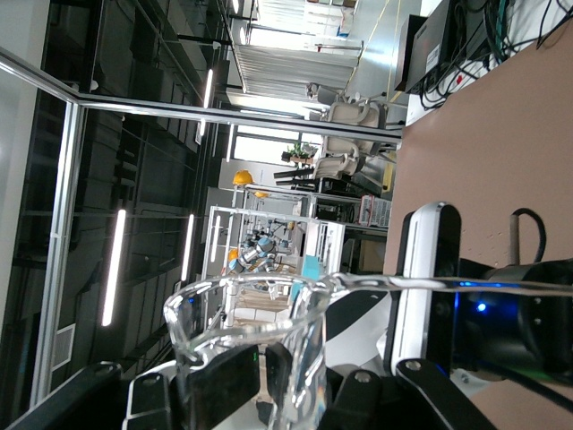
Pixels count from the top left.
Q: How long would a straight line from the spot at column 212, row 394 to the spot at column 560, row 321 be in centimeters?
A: 23.2 cm
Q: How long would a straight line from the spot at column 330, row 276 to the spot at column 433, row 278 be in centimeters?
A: 8.6 cm
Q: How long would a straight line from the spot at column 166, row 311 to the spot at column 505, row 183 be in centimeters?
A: 65.8 cm
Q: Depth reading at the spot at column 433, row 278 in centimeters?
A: 25.5 cm
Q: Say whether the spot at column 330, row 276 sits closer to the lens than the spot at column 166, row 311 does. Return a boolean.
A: false
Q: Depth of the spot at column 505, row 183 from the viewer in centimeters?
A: 61.1 cm
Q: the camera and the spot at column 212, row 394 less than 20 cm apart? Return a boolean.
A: true
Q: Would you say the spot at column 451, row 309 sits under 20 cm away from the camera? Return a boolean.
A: false
